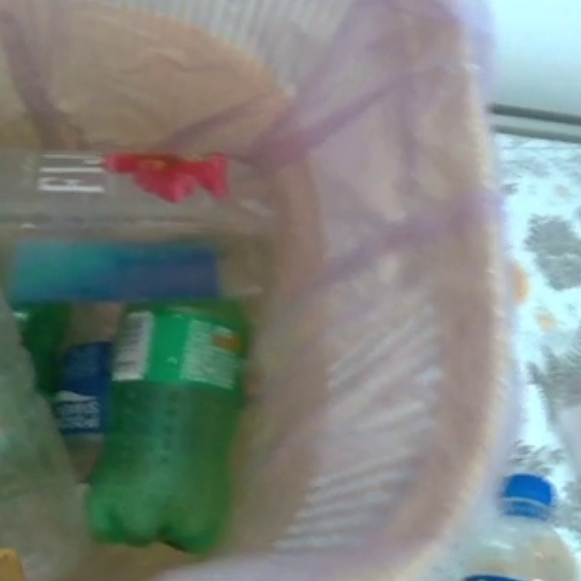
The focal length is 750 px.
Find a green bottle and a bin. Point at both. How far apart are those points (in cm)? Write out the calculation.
Green bottle: pixel (165, 429), depth ≈ 31.4 cm
Bin: pixel (442, 325), depth ≈ 17.1 cm
Offset in the image plane ≈ 10.0 cm
Depth offset = 31.4 − 17.1 = 14.3 cm
Straight-line distance = √(offset in the image plane² + depth offset²) = √(10.0² + 14.3²) = 17.4 cm
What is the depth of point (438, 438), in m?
0.156
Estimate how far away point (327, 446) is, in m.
0.215
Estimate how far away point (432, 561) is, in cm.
13.7
